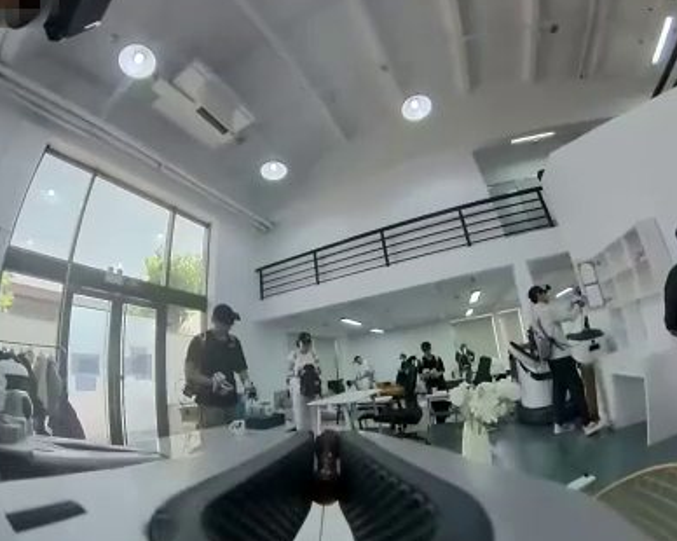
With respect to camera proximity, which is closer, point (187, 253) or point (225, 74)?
point (225, 74)

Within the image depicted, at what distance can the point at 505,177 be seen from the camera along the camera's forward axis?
6044 mm

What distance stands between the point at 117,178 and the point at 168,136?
1.235 meters

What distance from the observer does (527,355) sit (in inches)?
111.65

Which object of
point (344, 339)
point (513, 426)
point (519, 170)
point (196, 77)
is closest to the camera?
point (513, 426)

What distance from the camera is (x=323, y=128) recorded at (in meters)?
5.464

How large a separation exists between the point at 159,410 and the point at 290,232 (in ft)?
15.072

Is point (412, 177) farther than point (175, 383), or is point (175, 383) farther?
point (412, 177)

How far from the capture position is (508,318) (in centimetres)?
683.7

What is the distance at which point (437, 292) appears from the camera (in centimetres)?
491.2

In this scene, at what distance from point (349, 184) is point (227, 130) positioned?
2873 mm

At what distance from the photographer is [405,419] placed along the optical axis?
279.9 cm

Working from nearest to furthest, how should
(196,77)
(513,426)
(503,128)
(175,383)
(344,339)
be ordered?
(513,426)
(196,77)
(175,383)
(503,128)
(344,339)

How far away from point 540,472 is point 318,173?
6.539 m

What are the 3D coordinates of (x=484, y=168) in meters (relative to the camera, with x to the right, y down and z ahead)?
(3.495, -2.526, 5.861)

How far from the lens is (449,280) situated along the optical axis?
4369mm

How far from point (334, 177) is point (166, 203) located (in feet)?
11.891

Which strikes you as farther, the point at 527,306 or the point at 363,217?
the point at 363,217

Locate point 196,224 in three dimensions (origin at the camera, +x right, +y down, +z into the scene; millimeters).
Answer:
(-3036, -1057, 5255)

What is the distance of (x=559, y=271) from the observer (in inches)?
166.99

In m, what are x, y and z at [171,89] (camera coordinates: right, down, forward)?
(-2.481, -2.851, 3.278)

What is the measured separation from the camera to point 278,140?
18.166 ft

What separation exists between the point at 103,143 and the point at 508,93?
25.275 ft
